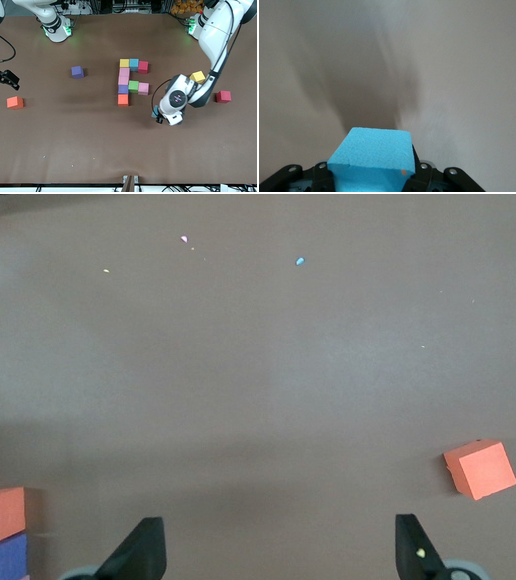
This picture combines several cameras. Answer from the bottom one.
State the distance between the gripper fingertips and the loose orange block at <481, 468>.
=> Approx. 426 millimetres
